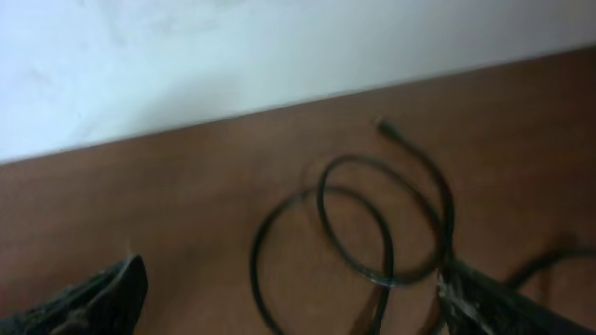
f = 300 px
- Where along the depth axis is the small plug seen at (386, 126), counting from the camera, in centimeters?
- Close to 32.8 centimeters.
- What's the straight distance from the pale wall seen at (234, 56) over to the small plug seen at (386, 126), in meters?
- Estimated: 0.175 meters.
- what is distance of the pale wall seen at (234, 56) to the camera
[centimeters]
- I'd say 29.4 centimeters.
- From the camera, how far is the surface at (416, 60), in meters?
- I'd say 0.337 meters.
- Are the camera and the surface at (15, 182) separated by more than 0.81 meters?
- Nope
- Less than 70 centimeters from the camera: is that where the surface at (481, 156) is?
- Yep
